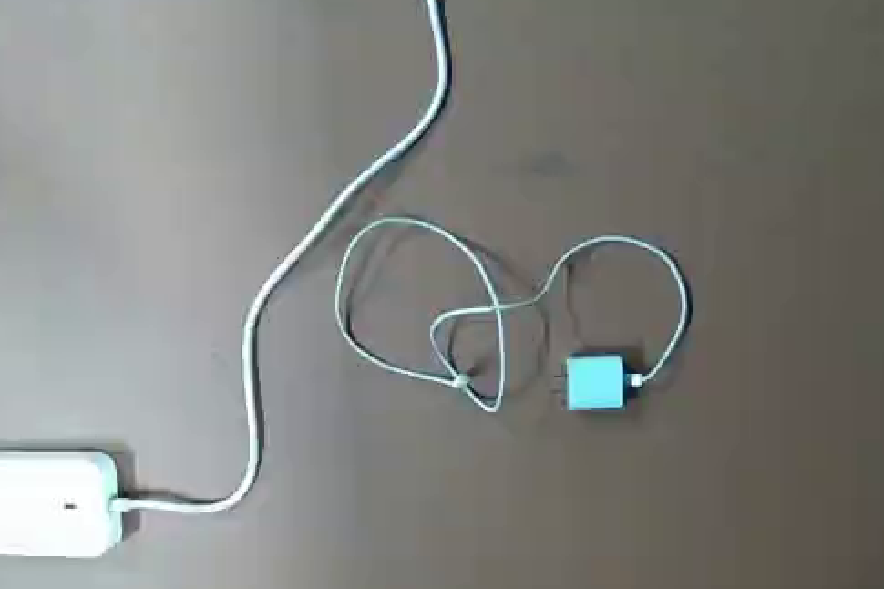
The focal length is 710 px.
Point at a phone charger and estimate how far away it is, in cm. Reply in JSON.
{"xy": [33, 504], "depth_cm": 60.8}
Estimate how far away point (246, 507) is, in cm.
62.8
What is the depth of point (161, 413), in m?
0.616
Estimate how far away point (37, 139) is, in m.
0.579
